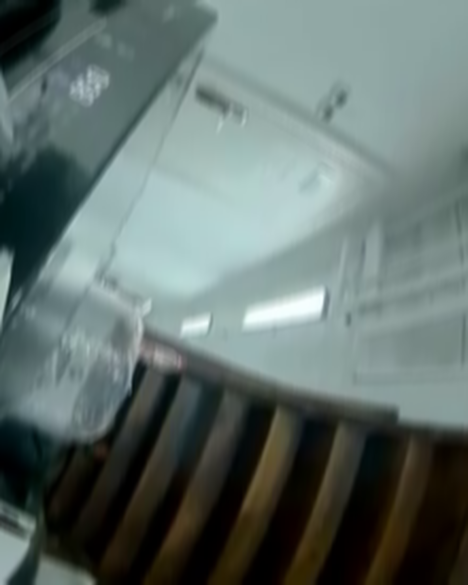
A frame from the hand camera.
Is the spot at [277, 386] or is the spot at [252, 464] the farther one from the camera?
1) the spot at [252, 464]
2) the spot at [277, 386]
2
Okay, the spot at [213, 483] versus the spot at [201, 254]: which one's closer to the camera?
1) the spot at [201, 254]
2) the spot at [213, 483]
2
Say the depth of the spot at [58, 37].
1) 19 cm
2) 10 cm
1
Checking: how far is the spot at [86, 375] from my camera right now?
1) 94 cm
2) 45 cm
1
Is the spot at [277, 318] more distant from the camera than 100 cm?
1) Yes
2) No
1
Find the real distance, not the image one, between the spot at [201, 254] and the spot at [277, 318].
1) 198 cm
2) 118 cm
2
